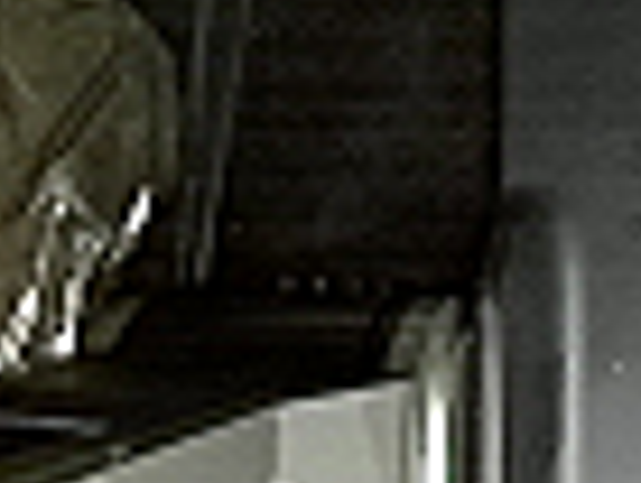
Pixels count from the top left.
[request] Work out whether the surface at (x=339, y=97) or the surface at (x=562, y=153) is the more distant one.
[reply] surface at (x=339, y=97)
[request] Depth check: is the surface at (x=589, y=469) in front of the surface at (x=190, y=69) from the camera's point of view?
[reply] Yes
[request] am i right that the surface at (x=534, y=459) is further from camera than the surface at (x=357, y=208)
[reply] No
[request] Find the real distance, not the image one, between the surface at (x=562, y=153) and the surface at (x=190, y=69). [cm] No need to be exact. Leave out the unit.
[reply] 23
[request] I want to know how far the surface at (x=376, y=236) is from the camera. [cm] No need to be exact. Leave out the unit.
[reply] 46
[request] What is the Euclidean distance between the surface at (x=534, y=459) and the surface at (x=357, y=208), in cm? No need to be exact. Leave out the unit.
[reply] 16
